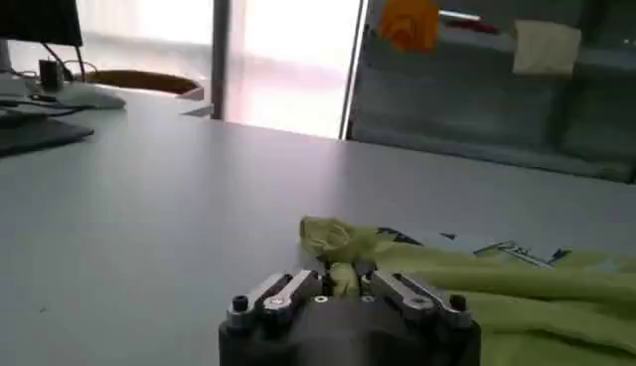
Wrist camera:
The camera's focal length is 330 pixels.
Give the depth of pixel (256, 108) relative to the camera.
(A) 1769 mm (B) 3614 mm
(A)
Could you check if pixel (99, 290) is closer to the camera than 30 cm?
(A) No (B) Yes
(B)
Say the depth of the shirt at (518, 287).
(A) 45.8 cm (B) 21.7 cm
(B)
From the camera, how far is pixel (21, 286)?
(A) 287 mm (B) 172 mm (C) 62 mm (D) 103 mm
(B)
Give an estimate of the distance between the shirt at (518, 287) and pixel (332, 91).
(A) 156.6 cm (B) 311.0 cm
(A)
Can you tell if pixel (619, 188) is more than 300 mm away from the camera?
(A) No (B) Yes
(B)
